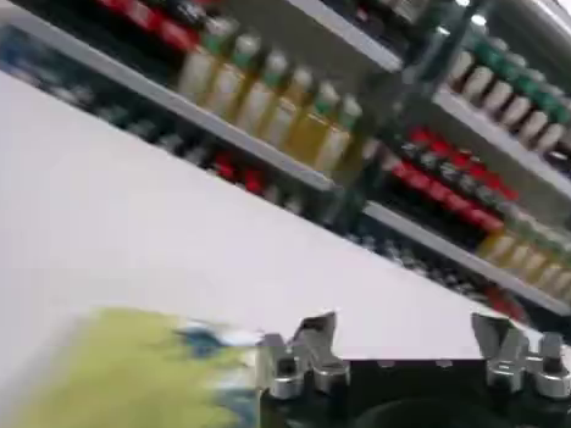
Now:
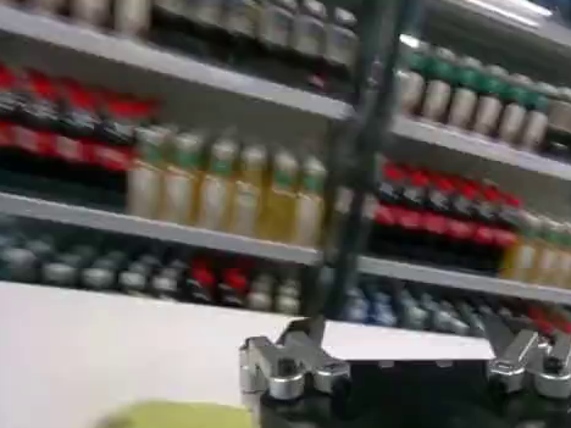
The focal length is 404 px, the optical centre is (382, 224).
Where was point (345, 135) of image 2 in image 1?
[386, 87]
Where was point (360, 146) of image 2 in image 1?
[397, 102]
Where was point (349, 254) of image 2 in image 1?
[357, 194]
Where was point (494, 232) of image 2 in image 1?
[484, 215]
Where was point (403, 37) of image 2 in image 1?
[475, 17]
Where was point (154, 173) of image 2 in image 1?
[209, 63]
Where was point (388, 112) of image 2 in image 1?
[436, 81]
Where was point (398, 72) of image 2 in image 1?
[457, 47]
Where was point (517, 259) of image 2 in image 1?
[496, 244]
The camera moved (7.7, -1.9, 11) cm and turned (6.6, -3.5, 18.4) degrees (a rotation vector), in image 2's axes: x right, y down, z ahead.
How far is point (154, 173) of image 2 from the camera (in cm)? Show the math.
In image 1: (209, 63)
Lens distortion: small
With the camera's turn undone = (209, 63) rotated by (-6.6, 3.5, -18.4) degrees = (210, 172)
Parallax in x = 210 - 154 = 56 px
Pixels from centre = 210 - 382 = -172 px
Depth = (focal length · move right - pixels from centre · move ahead) / parallax = (404 · 7.7 - (-172) · 11) / 56 = (3110.8 - (-1892)) / 56 = 5002.8 / 56 = 89.3 cm
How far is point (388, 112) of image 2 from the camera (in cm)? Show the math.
In image 1: (436, 81)
Lens distortion: small
With the camera's turn undone = (436, 81) rotated by (-6.6, 3.5, -18.4) degrees = (419, 117)
Parallax in x = 419 - 388 = 31 px
Pixels from centre = 419 - 382 = 37 px
Depth = (focal length · move right - pixels from centre · move ahead) / parallax = (404 · 7.7 - 37 · 11) / 31 = (3110.8 - 407) / 31 = 2703.8 / 31 = 87.2 cm
